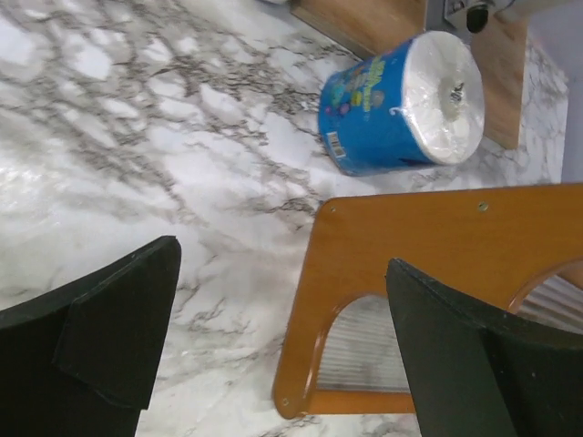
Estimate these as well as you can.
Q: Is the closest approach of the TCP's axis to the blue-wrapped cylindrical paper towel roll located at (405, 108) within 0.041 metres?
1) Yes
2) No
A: 2
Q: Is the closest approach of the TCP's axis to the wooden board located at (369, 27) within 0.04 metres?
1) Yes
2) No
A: 2
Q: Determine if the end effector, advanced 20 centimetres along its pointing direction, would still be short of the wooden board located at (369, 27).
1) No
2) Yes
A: 2
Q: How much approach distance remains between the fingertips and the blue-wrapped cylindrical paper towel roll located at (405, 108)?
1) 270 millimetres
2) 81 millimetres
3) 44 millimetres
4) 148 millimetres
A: 4
